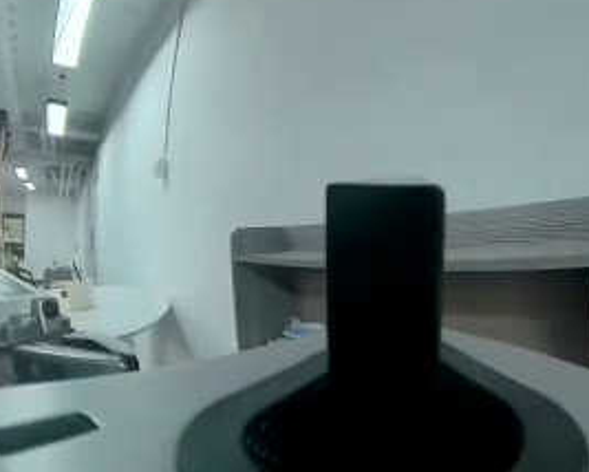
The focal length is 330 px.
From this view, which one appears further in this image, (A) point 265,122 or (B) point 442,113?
(A) point 265,122

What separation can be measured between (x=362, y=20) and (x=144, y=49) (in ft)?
7.942

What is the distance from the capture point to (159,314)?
124.4cm

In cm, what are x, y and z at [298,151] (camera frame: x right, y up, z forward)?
(0.5, 18.5, 72.8)

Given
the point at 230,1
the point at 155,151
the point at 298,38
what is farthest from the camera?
the point at 155,151

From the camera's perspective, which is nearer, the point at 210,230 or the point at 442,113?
the point at 442,113

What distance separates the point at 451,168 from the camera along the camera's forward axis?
0.434 meters

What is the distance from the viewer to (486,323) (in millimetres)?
409

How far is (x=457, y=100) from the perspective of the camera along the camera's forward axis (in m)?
0.414

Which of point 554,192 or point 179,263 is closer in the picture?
point 554,192

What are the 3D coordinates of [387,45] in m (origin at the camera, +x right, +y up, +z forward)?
(0.151, 0.341, 0.516)

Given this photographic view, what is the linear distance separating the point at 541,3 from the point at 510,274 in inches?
15.11

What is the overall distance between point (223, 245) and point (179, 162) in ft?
1.815

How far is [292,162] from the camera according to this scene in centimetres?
74.9

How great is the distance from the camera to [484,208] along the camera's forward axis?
0.394m

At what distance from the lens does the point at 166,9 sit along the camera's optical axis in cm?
194.1

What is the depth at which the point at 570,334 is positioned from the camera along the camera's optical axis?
0.314 m

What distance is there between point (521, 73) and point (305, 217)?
50.0 cm

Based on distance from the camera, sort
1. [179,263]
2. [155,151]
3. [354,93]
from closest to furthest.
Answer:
[354,93], [179,263], [155,151]

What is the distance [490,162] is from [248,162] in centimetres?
66.7

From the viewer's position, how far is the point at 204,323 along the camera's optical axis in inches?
47.65

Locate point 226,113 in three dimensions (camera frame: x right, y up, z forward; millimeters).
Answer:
(-230, 378, 1043)

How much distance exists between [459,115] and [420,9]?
8.61 inches
